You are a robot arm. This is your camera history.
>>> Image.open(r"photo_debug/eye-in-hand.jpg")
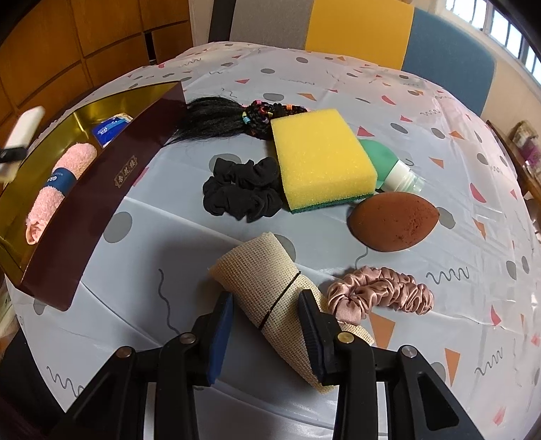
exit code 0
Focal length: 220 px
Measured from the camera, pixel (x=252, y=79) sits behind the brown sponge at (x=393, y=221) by 215 mm.
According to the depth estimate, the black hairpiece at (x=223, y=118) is 216 mm from the camera.
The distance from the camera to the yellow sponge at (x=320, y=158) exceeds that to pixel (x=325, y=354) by 89 mm.
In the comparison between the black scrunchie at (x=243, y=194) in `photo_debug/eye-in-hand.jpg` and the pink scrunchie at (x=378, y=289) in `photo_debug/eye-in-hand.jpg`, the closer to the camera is the pink scrunchie.
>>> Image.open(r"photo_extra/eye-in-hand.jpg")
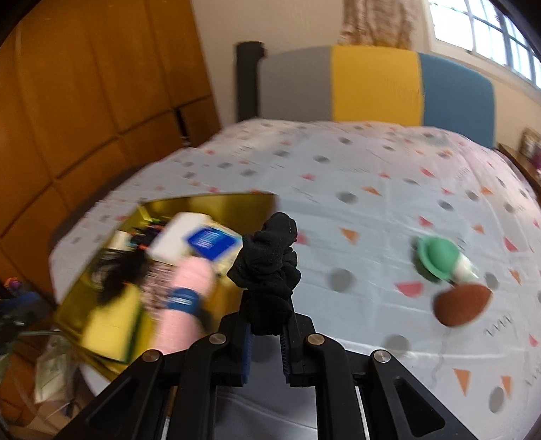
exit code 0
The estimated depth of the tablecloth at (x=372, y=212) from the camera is 319 mm.
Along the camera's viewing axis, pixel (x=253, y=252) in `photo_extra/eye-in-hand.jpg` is 101 mm out.
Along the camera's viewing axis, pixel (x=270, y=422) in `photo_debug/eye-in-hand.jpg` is 85 mm out.
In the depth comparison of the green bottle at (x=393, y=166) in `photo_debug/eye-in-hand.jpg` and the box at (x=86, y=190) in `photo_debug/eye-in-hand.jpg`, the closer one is the box.
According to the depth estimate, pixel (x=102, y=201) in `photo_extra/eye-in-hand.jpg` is 575 mm from the camera.
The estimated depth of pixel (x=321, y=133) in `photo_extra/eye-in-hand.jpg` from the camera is 607 mm.
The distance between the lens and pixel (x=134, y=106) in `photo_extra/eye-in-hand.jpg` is 855 mm.
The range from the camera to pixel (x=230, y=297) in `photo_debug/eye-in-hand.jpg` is 106 mm.
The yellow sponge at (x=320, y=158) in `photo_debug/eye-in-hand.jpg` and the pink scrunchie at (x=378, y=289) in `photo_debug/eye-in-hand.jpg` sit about 101 mm from each other.
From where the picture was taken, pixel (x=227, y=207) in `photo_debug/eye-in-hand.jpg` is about 160 mm away.
